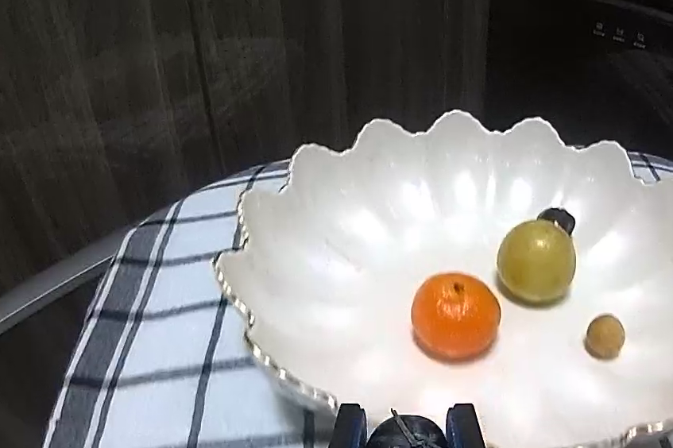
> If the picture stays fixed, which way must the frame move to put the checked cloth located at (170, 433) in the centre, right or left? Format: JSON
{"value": "left"}
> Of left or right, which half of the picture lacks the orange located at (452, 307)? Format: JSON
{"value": "left"}
